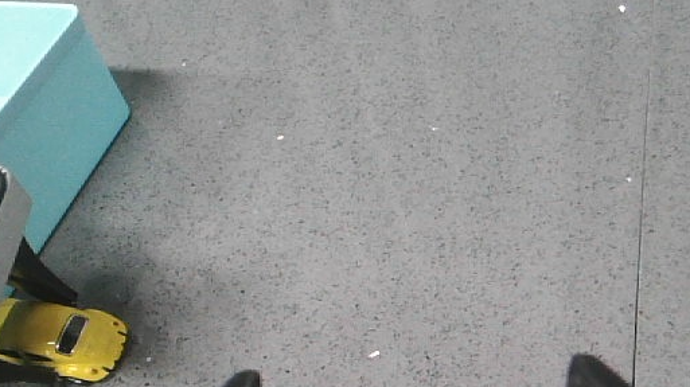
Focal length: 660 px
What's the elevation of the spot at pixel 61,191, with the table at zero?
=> 1.9 cm
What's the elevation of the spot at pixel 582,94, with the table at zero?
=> 0.0 cm
